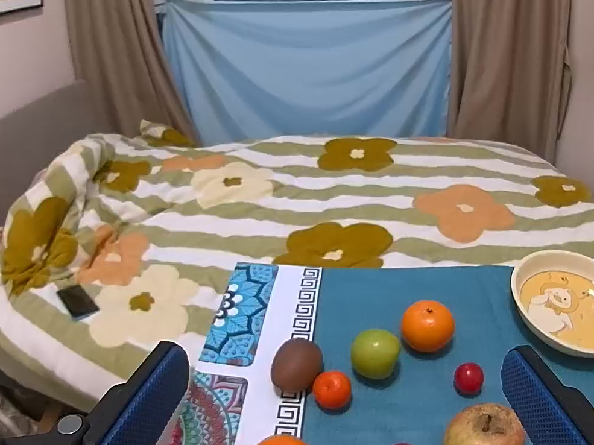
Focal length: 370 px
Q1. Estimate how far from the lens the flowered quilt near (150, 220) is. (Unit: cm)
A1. 98.7 cm

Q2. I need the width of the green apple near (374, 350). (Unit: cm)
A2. 4.7 cm

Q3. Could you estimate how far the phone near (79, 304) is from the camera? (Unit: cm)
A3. 69.0 cm

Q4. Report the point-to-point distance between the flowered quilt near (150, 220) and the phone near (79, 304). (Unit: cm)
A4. 36.4 cm

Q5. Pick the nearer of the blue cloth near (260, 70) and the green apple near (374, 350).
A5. the green apple

